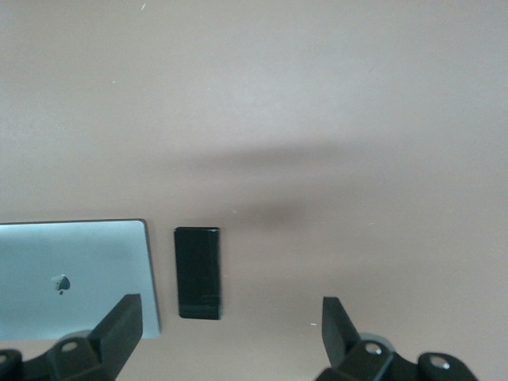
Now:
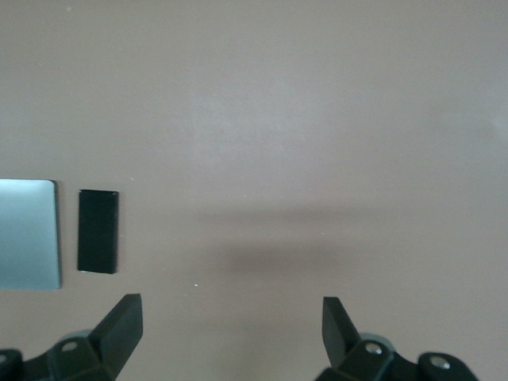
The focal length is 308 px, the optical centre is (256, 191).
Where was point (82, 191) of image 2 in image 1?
[177, 229]
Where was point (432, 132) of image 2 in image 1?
out of view
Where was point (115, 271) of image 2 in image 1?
[221, 316]
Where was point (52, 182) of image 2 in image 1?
[141, 220]
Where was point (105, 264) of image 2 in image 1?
[209, 309]
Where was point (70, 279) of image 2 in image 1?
[171, 326]
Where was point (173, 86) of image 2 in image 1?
[282, 96]
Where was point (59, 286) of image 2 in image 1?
[160, 334]
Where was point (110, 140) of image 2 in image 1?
[207, 167]
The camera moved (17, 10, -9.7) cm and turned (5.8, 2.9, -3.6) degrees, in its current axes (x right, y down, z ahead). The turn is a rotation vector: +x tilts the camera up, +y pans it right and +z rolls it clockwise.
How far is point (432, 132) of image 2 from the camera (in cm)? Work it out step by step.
Same point in image 1: out of view, so can't triangulate
Depth by eye ~ 54.7 cm
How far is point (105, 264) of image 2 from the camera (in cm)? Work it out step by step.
Same point in image 1: (209, 309)
Lens distortion: small
With the camera's turn undone = (209, 309) rotated by (-5.8, -2.9, 3.6) degrees = (182, 344)
Disparity in y = 344 - 264 = 80 px
Pixels from centre = 344 - 191 = 153 px
Depth = (focal length * move down - pixels from centre * move ahead) / disparity = (308 * 10 - 153 * (-9.7)) / 80 = (3080 - (-1484.1)) / 80 = 4564.1 / 80 = 57.1 cm
